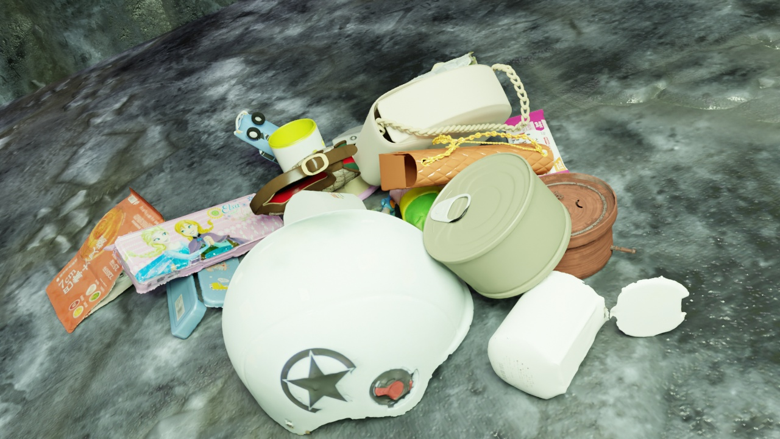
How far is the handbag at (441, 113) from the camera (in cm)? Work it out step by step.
Endpoints: (353, 156), (523, 88)
True span: about 25.3 cm
Apparent span = sqrt((523 - 353)^2 + (156 - 88)^2) = 183 px
Focal length: about 560 px
Distance = focal length * true span / apparent span = 560 * 25.3 / 183 = 77.4 cm
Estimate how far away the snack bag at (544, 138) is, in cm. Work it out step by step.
Endpoints: (531, 112), (556, 172)
True span: about 9.7 cm
Apparent span = sqrt((556 - 531)^2 + (172 - 112)^2) = 65 px
Distance = focal length * true span / apparent span = 560 * 9.7 / 65 = 83.6 cm
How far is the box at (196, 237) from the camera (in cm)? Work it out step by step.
Endpoints: (128, 276), (279, 216)
True span: about 23.8 cm
Apparent span = sqrt((279 - 128)^2 + (276 - 216)^2) = 162 px
Distance = focal length * true span / apparent span = 560 * 23.8 / 162 = 82.3 cm
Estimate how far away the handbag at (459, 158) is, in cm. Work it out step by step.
Endpoints: (380, 171), (552, 153)
True span: about 20.2 cm
Apparent span = sqrt((552 - 380)^2 + (171 - 153)^2) = 173 px
Distance = focal length * true span / apparent span = 560 * 20.2 / 173 = 65.4 cm
